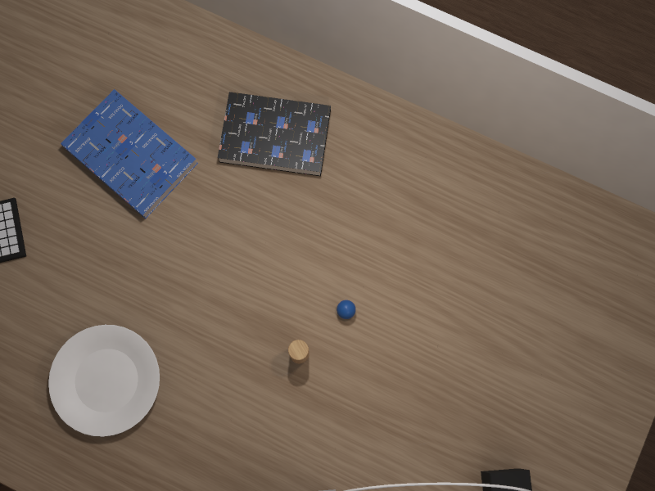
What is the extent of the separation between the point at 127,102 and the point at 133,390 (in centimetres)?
61.4

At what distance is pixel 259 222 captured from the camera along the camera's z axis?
1.830 meters

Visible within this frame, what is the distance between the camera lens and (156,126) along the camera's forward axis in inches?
72.56

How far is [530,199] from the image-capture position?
1844mm

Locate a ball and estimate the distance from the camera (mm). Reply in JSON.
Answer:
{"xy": [345, 309], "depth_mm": 1750}

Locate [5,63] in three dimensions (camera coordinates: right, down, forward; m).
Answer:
(-0.714, -0.404, 1.907)

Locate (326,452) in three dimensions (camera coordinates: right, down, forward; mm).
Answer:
(-2, 415, 1727)

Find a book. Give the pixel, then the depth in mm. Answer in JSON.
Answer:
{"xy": [129, 153], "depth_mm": 1830}

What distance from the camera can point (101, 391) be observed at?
1.747 metres

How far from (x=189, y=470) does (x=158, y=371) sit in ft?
0.673

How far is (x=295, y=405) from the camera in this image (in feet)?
5.731

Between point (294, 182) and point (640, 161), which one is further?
point (294, 182)

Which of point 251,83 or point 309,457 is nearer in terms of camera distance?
point 309,457

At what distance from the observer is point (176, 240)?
182.0 centimetres

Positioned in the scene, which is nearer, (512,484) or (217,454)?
(512,484)

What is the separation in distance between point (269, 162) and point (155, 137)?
9.92 inches

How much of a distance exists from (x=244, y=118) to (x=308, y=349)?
0.522 meters

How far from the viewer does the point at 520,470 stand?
64.09 inches

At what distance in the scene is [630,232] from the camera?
182.9 cm
